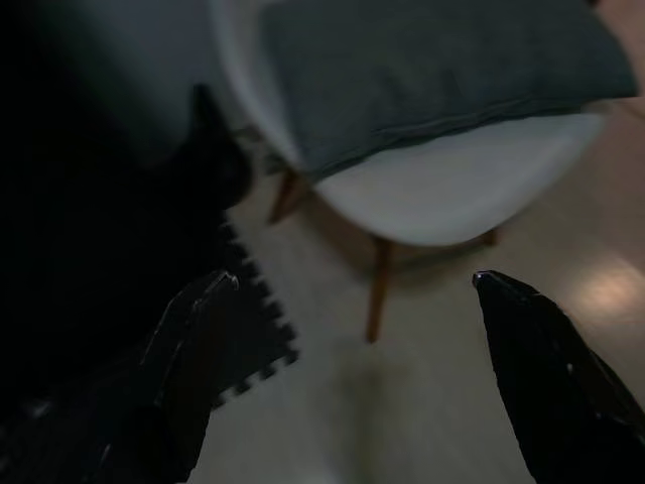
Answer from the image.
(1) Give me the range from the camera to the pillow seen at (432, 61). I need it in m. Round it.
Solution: 0.43 m
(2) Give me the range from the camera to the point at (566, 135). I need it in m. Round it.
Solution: 0.45 m
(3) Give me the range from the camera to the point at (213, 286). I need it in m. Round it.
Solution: 0.09 m
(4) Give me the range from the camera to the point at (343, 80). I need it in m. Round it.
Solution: 0.43 m
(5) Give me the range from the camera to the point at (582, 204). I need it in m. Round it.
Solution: 0.91 m
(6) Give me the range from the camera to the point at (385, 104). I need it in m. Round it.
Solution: 0.43 m
